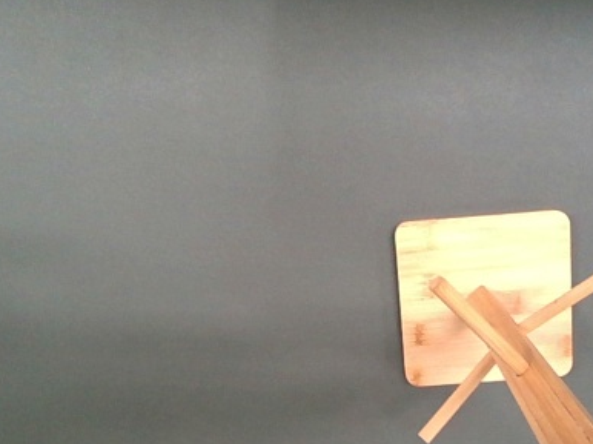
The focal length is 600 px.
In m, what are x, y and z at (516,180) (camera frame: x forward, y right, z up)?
(0.538, 0.204, 0.039)

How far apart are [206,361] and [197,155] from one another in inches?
7.93

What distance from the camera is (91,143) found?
592mm

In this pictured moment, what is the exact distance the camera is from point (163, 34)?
1.880ft

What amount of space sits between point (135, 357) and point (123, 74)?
0.27m

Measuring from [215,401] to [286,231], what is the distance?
0.19m

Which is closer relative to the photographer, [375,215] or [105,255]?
[375,215]

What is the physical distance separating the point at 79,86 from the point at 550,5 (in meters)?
0.44

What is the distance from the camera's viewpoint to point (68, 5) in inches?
22.98

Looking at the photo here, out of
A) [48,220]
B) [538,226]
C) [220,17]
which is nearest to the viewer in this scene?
[538,226]

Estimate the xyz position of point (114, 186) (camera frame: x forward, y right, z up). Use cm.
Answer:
(59.2, -17.2, 3.2)

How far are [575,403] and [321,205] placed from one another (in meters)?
0.33

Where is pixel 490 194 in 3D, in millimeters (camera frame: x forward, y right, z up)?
(542, 181, 26)

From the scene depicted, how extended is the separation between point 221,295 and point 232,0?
0.27 meters

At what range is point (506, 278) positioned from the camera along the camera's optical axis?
53.7 cm

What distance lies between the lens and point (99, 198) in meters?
0.59

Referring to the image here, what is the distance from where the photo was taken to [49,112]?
0.59 m

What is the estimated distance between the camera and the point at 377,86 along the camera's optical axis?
549 millimetres

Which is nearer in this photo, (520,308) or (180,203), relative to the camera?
(520,308)

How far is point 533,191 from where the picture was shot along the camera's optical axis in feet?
1.76

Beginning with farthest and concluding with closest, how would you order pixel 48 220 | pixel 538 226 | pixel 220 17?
pixel 48 220, pixel 220 17, pixel 538 226

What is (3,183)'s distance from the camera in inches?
23.92

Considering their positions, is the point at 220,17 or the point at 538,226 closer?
the point at 538,226
